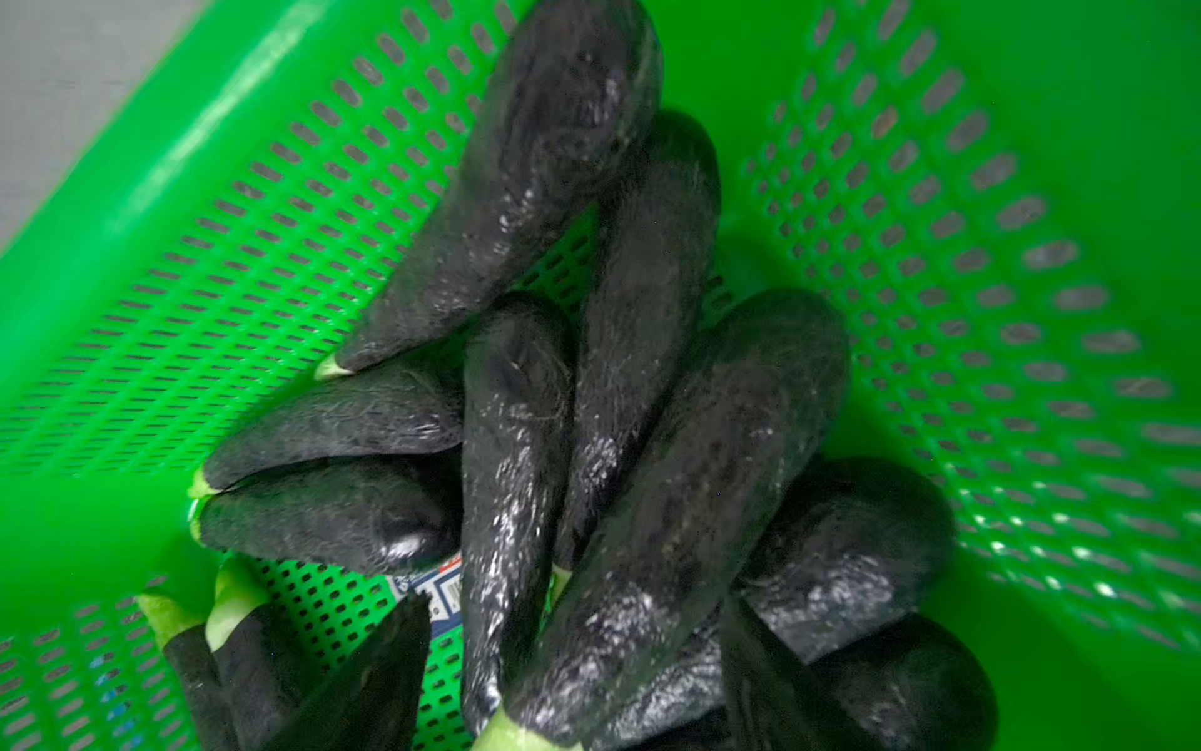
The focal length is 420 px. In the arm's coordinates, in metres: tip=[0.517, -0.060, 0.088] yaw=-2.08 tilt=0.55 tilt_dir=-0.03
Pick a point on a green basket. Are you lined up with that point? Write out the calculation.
Green basket: pixel (961, 152)
Going straight down, the gripper lands at: (587, 603)
Offset right in the image: about 0.072 m
Offset up in the image: about 0.089 m
Image right, in the arm's axes = (cos(yaw), sin(yaw)) = (cos(-2.08), sin(-2.08)) = (-0.487, -0.873)
Image up, in the arm's axes = (-sin(yaw), cos(yaw)) = (0.873, -0.487)
Move = offset right * image right + offset up * image up = 0.072 * (-0.487, -0.873) + 0.089 * (0.873, -0.487) = (0.043, -0.106) m
Target = tip + move = (0.517, -0.060) + (0.043, -0.106) = (0.560, -0.166) m
Distance to move = sqrt(0.043^2 + (-0.106)^2) = 0.114 m
Lined up (within 0.02 m)? 0.114 >= 0.02, so no
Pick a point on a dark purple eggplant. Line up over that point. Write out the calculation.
Dark purple eggplant: pixel (660, 209)
Going straight down, the gripper lands at: (587, 603)
Offset right in the image: about 0.016 m
Offset up in the image: about 0.090 m
Image right, in the arm's axes = (cos(yaw), sin(yaw)) = (cos(-2.08), sin(-2.08)) = (-0.487, -0.873)
Image up, in the arm's axes = (-sin(yaw), cos(yaw)) = (0.873, -0.487)
Move = offset right * image right + offset up * image up = 0.016 * (-0.487, -0.873) + 0.090 * (0.873, -0.487) = (0.071, -0.058) m
Target = tip + move = (0.517, -0.060) + (0.071, -0.058) = (0.588, -0.118) m
Distance to move = sqrt(0.071^2 + (-0.058)^2) = 0.092 m
Already lined up (within 0.02 m)? 0.092 >= 0.02, so no
